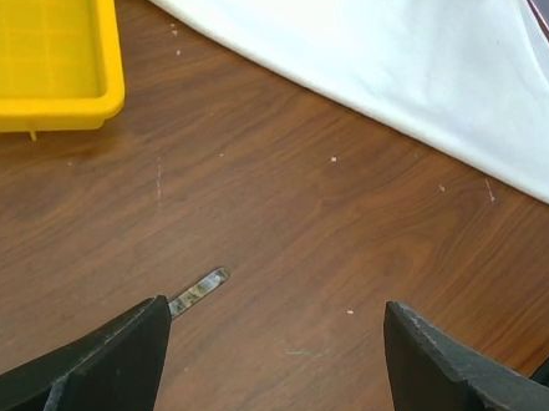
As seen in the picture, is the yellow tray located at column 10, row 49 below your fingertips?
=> No
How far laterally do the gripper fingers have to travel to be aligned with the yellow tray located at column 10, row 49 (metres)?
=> Left by 0.213 metres
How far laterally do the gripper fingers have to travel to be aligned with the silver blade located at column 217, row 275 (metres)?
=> Left by 0.058 metres
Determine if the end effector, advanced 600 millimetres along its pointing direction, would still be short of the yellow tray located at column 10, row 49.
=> No
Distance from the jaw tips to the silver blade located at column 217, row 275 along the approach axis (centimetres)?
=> Approximately 15.0 centimetres
